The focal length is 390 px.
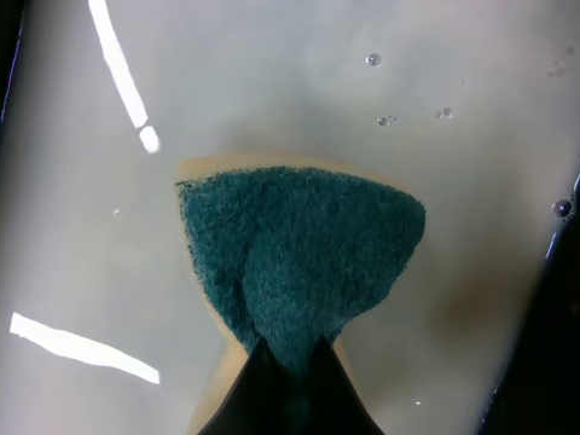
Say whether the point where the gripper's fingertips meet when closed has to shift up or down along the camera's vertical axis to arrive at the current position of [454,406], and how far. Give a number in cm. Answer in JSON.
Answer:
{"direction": "down", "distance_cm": 3.0}

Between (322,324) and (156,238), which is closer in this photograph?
(322,324)

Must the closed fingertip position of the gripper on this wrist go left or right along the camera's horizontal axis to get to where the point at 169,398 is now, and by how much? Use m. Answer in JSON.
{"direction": "left", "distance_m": 0.040}

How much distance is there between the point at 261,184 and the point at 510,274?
8.7cm

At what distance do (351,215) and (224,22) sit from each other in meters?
0.067

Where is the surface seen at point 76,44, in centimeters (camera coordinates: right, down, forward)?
(-6.1, -5.0, 11.2)

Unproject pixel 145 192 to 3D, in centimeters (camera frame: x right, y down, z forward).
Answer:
(-4.3, -0.7, 11.9)

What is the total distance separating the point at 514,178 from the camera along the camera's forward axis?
0.121m

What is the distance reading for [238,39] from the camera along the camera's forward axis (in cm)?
11.4

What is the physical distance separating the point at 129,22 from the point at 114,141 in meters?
0.034

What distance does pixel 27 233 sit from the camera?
0.118 m

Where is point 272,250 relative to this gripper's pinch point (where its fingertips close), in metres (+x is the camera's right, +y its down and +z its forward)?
(-0.005, -0.026, 0.003)

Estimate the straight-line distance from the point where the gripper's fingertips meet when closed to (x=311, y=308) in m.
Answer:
0.013

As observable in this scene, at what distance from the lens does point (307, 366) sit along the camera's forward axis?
84 mm

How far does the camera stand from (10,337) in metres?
0.122

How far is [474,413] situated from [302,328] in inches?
3.26

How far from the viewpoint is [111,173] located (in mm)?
117

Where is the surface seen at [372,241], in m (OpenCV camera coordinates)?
(0.022, 0.006, 0.103)

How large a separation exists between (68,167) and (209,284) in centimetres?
5.8

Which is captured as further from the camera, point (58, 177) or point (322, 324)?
point (58, 177)

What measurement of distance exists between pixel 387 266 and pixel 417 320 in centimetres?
3.4

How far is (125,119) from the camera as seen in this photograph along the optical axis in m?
0.115

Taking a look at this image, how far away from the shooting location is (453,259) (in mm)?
124

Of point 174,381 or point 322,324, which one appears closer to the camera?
point 322,324

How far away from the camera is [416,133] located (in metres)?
0.119
